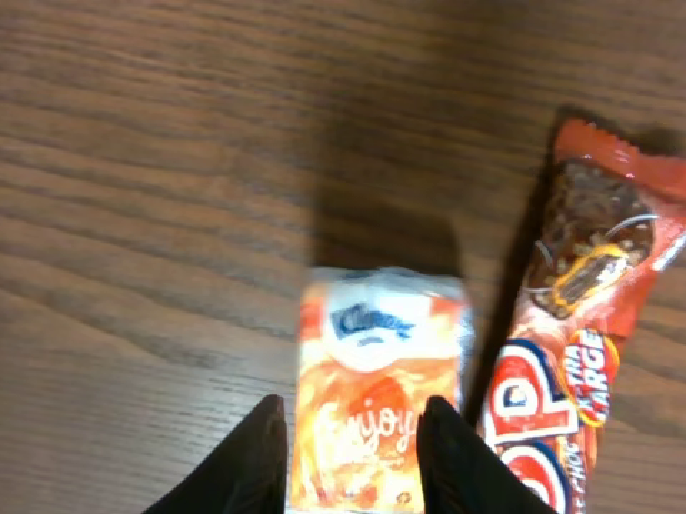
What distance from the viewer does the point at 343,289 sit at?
0.134m

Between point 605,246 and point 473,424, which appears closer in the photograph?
point 605,246

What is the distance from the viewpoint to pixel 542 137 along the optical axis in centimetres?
16.2

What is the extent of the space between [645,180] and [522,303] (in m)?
0.055

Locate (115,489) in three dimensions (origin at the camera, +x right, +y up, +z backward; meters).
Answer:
(-0.087, -0.088, -0.176)

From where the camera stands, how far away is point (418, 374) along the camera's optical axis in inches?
5.47

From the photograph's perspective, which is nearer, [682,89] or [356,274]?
[356,274]

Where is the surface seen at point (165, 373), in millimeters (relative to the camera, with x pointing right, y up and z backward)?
(-66, -43, -172)

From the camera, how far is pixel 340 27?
0.531 feet

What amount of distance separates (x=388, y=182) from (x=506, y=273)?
0.054m

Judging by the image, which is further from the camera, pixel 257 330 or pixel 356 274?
pixel 257 330

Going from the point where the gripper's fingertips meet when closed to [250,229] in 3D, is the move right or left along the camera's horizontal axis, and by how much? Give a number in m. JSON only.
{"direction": "left", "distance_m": 0.033}

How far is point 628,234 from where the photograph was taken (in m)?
0.138

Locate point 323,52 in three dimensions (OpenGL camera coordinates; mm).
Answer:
(-7, 72, -162)

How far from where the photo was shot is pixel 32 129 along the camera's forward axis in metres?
0.167

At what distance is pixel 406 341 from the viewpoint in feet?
0.454

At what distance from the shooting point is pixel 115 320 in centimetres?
17.1

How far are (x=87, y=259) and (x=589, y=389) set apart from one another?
7.10 inches

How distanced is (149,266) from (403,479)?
11.3 centimetres

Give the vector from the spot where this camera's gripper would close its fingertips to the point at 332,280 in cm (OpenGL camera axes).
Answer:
(-0.3, 2.7, -4.0)

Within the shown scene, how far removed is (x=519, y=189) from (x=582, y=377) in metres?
0.067

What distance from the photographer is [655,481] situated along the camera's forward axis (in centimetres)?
16.9

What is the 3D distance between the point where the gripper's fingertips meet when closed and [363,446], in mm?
47

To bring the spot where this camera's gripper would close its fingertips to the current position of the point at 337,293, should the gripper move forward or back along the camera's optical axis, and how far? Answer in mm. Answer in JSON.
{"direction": "forward", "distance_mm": 39}
